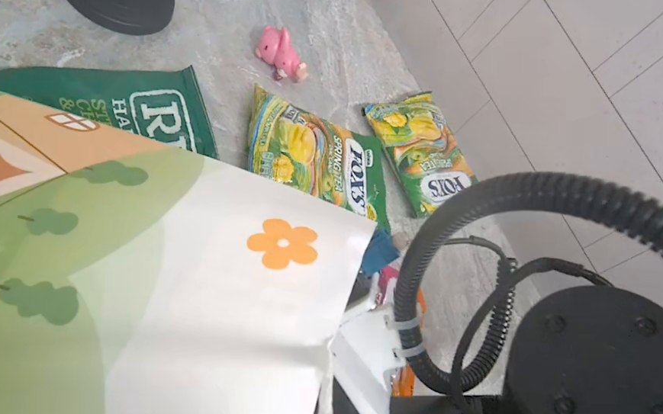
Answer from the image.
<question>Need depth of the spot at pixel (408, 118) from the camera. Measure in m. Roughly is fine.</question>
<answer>0.66 metres.</answer>
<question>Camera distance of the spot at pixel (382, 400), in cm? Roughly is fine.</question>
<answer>About 22 centimetres.</answer>
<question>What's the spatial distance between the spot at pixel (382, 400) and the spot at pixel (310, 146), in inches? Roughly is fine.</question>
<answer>14 inches</answer>
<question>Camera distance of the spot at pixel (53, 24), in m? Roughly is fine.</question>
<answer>Roughly 0.49 metres.</answer>
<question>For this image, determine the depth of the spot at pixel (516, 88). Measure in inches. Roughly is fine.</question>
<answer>About 28 inches from the camera.</answer>
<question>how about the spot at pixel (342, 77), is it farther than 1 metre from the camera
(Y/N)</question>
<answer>N</answer>
